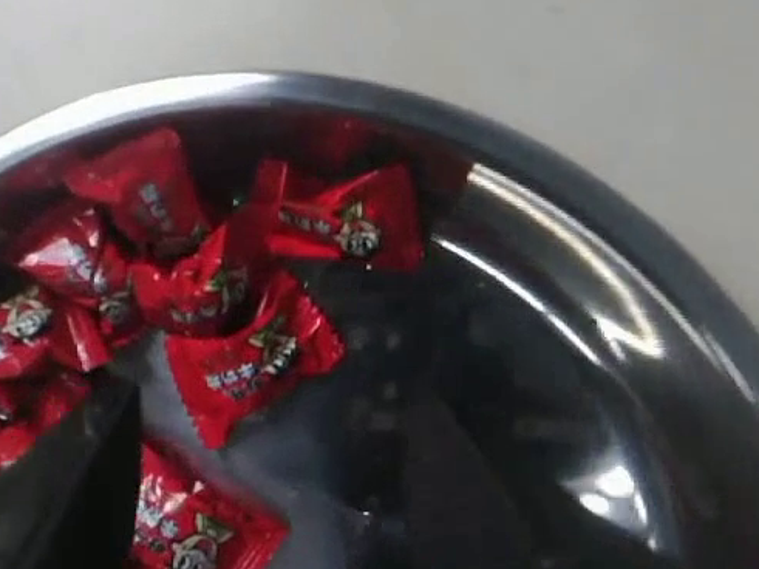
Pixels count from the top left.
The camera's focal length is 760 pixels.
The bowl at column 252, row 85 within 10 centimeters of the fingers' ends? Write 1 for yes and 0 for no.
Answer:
1
